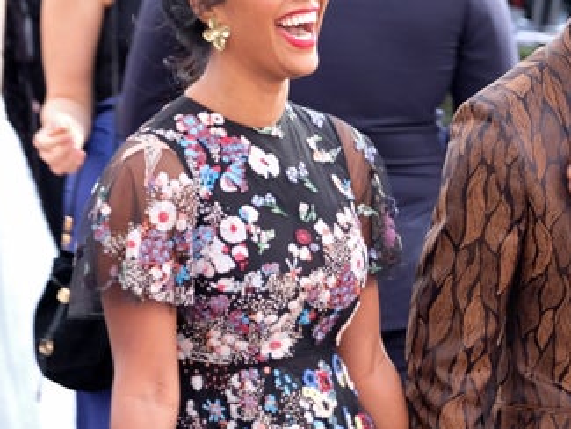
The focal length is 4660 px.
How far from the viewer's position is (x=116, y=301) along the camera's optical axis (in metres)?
7.10

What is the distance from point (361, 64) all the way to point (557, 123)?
1.98 metres

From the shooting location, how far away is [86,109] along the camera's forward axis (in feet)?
35.7

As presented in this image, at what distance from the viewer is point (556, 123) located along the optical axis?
7.68 metres

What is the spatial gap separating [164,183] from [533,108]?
2.71 ft

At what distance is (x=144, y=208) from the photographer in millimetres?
7131

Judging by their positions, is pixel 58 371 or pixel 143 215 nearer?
pixel 143 215

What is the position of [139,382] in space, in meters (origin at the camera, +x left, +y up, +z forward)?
(0.22, -0.25, 7.06)

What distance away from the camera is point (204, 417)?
7.25 meters

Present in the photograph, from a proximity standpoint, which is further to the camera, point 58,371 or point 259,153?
point 58,371

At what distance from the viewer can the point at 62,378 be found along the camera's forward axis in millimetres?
8981

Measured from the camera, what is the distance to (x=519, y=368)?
7.74m

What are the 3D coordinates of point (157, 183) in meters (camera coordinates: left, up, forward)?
(0.20, 0.05, 7.14)

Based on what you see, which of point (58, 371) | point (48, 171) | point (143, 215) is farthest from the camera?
point (48, 171)

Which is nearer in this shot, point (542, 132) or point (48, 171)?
point (542, 132)

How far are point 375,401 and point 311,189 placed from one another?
18.2 inches

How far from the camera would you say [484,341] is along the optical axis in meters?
7.59

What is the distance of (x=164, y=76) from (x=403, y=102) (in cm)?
50

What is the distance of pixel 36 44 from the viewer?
13722mm

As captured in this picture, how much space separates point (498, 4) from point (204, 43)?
8.27 ft

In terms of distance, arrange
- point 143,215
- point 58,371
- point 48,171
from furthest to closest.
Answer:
1. point 48,171
2. point 58,371
3. point 143,215

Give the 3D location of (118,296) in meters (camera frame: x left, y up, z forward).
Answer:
(0.25, -0.12, 7.09)

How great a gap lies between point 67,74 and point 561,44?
3.11m
